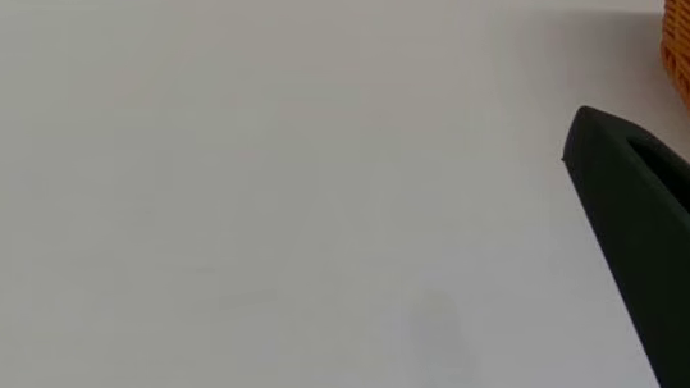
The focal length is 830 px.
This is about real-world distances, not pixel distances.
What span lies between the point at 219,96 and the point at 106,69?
0.199 feet

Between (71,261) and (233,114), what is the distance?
116 mm

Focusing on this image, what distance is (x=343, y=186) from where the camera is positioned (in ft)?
1.254

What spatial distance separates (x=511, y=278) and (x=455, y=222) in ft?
0.115

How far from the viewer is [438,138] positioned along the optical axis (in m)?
0.414

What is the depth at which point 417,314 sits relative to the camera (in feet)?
1.118

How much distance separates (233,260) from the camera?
342mm

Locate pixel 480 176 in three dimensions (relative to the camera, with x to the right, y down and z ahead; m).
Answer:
(0.061, -0.009, 0.401)

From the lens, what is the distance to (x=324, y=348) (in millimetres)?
321

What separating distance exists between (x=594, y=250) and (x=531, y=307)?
1.88 inches

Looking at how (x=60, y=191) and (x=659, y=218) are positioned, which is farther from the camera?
(x=60, y=191)

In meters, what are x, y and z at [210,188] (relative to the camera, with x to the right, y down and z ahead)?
(-0.061, -0.002, 0.367)

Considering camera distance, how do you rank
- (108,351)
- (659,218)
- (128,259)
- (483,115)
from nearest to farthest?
1. (659,218)
2. (108,351)
3. (128,259)
4. (483,115)

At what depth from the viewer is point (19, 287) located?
0.313 m

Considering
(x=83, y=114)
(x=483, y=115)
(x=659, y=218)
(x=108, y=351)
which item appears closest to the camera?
(x=659, y=218)

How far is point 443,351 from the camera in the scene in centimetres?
33.0

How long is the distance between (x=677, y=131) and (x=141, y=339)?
29.4 cm

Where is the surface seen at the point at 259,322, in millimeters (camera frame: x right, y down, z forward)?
(-35, 50, 323)

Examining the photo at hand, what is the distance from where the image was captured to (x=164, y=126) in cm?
38.9

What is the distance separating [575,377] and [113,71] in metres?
0.255

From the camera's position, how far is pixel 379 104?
16.74 inches

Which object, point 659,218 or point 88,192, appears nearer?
point 659,218

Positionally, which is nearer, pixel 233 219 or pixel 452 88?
pixel 233 219
